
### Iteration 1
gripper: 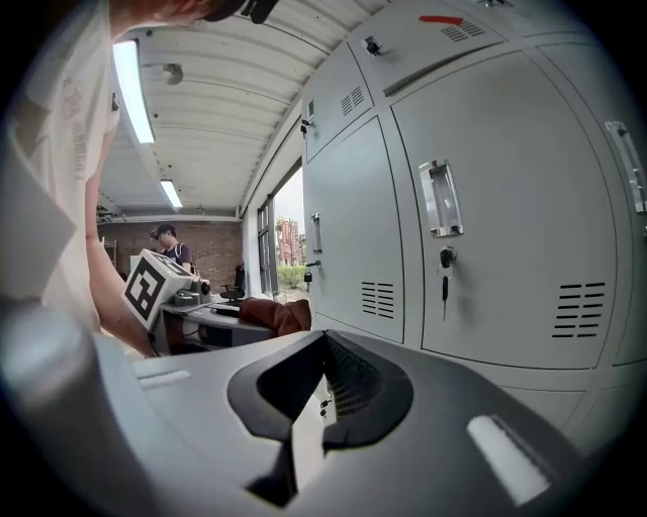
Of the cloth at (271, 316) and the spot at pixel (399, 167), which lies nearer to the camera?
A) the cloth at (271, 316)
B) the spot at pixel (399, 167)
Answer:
A
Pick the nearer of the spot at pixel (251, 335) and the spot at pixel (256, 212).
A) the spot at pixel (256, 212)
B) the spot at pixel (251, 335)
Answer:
B

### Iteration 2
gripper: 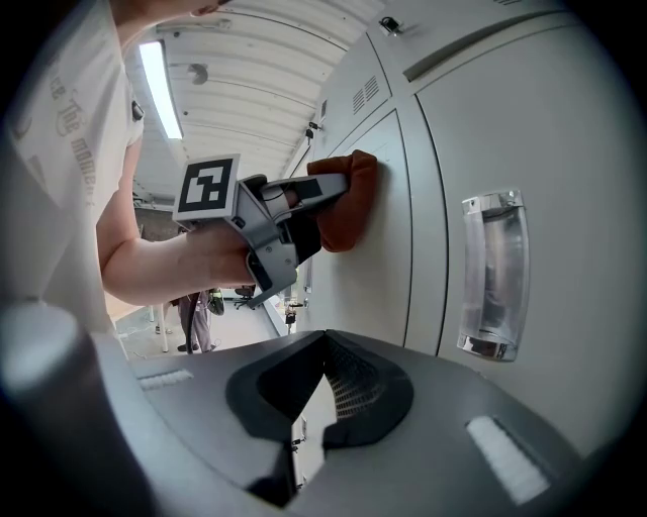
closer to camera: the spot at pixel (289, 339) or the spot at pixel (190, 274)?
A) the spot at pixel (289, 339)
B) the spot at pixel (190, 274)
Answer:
A

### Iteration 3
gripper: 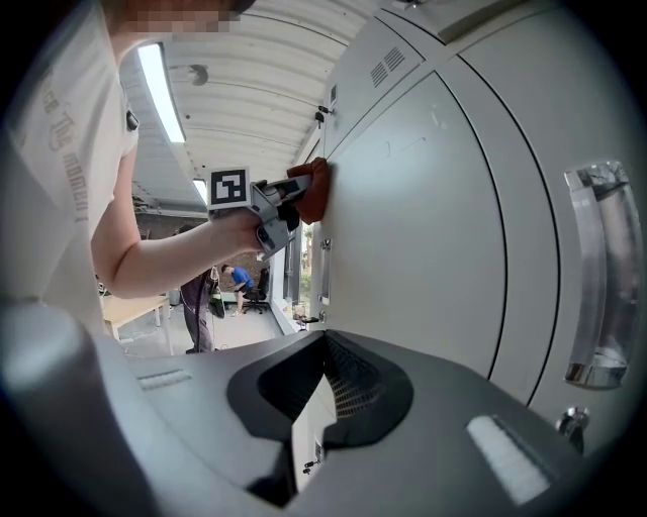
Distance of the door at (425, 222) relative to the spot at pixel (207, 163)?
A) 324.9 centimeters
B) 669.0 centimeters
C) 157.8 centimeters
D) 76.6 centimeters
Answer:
A
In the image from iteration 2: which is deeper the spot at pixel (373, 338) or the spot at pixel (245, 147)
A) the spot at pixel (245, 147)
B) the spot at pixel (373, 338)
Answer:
A
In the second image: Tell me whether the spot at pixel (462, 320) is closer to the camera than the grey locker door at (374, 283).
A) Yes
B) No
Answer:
A
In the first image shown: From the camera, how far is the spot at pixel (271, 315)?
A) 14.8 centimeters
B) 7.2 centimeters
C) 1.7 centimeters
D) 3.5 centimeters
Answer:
A
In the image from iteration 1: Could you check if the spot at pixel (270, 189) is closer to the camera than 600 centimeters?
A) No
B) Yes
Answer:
B
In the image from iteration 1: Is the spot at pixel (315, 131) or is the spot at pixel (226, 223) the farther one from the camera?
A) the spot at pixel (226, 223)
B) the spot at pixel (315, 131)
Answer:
A
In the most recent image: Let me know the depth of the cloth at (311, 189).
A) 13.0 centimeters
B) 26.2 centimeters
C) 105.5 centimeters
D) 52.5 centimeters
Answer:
B
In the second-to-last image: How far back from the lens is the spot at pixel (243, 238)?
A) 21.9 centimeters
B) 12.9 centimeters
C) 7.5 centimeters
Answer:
B
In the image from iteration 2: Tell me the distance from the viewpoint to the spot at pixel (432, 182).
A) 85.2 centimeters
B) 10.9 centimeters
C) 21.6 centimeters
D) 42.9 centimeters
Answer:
B
